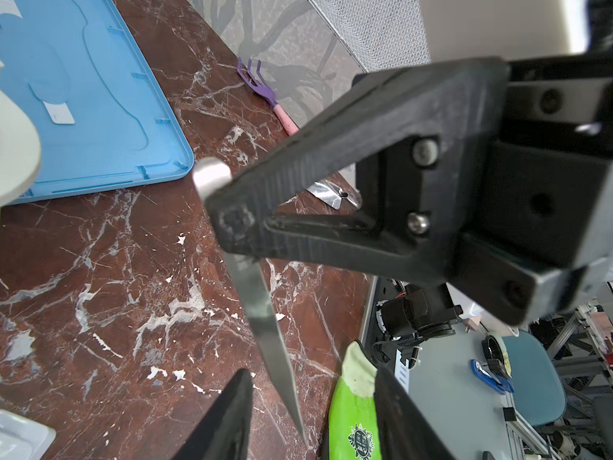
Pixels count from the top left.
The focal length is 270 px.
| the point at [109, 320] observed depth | 25.9 cm. |
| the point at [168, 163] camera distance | 36.7 cm. |
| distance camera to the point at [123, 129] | 34.4 cm. |
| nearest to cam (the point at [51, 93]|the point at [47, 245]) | The point at [47, 245]. |
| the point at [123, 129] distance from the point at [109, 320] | 22.0 cm. |
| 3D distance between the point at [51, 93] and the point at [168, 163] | 13.0 cm. |
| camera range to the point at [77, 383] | 22.8 cm. |
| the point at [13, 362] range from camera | 21.2 cm. |
